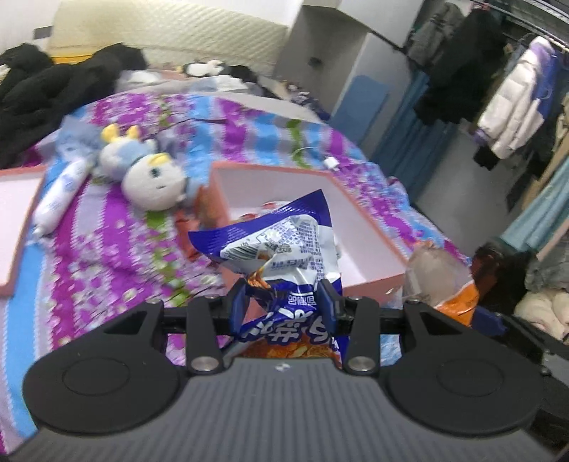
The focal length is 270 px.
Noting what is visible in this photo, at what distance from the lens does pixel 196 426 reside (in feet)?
0.126

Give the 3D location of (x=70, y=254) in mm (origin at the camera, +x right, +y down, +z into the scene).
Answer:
(-372, 54, 350)

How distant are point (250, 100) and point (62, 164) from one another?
2.977 ft

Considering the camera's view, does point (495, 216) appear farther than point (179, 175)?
Yes

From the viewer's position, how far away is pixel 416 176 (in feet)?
7.387

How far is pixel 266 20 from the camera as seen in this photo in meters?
1.626

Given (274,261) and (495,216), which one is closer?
(274,261)

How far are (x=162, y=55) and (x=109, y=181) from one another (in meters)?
1.535

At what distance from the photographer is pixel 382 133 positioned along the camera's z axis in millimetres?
2421

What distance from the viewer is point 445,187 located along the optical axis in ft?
6.985

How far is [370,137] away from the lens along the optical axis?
2395 millimetres

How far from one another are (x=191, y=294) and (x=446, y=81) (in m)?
1.502

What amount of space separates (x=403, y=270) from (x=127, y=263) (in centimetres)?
49.3

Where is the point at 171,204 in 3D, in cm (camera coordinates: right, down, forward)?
(-22.9, -3.9, 51.0)

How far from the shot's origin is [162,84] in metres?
0.839

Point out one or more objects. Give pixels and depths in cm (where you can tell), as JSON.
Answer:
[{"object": "rack", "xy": [555, 41]}, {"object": "white sausage pack", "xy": [60, 192], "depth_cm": 38.9}, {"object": "plush doll", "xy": [149, 174], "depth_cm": 46.7}, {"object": "open pink box", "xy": [370, 227], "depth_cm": 54.9}]

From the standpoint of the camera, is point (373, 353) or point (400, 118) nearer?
point (373, 353)

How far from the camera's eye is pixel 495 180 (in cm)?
166.7
